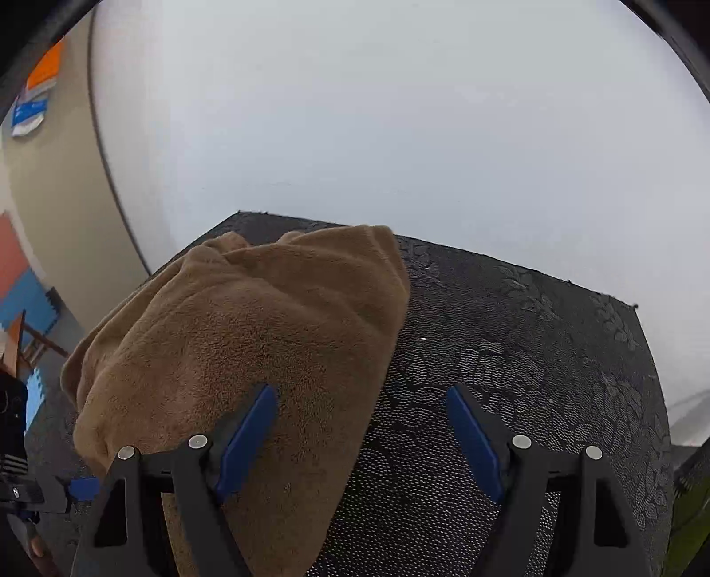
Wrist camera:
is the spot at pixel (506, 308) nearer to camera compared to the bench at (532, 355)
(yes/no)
No

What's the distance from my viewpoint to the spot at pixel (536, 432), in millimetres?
Approximately 194 mm.

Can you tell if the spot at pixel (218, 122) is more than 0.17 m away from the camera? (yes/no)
Yes

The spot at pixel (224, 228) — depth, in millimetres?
It's roughly 454 mm from the lens.

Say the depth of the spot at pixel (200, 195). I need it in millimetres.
Maybe 507 mm.

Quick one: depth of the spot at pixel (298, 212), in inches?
Approximately 18.0 in.

